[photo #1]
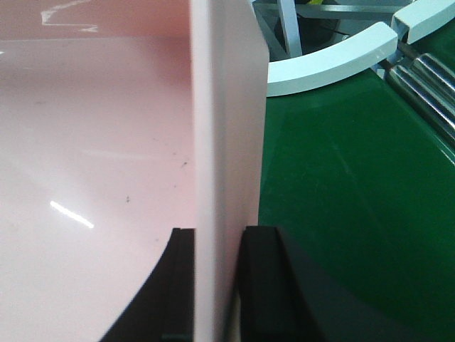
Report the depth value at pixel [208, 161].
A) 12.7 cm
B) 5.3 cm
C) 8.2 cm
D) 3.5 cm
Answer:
C)
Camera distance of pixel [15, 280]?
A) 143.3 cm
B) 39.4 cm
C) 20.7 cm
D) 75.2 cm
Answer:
C)
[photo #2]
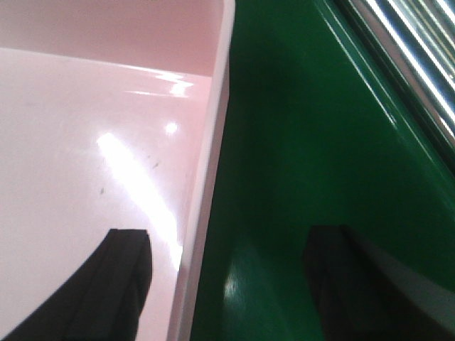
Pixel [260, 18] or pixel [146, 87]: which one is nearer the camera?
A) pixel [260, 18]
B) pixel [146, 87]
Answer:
B)
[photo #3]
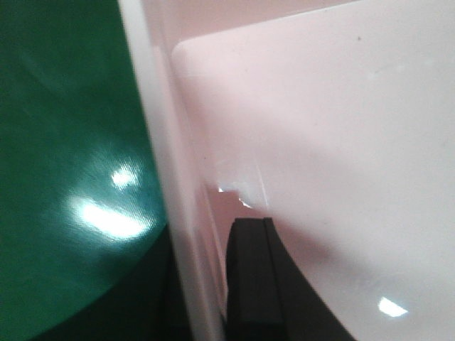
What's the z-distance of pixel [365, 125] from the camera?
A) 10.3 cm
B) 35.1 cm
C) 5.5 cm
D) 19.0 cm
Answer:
D)
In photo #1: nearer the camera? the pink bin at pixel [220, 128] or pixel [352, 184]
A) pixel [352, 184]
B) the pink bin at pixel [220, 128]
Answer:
B)
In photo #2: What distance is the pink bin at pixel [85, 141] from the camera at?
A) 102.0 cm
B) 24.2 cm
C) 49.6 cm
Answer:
B)
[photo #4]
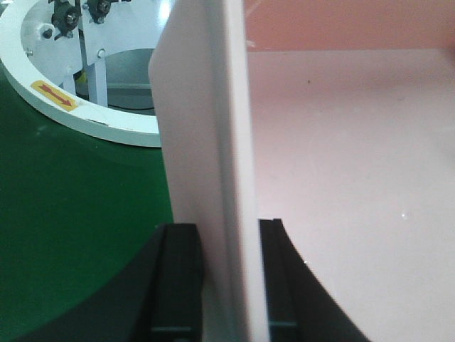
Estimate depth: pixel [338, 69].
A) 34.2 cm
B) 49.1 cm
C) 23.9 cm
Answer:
C)
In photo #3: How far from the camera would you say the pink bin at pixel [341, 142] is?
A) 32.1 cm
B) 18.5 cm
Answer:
B)
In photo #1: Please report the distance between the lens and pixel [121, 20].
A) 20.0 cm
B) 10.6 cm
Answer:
A)
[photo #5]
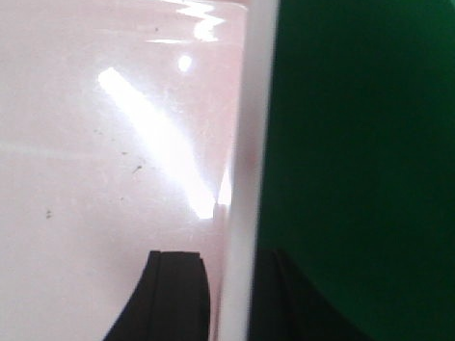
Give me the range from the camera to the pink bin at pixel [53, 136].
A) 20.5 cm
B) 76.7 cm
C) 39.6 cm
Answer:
A)
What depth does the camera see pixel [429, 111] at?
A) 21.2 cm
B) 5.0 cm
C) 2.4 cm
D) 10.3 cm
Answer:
A)
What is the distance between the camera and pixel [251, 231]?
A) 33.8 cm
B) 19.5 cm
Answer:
B)
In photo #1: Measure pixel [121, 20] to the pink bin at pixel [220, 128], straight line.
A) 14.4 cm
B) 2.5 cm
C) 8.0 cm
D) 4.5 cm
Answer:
A)
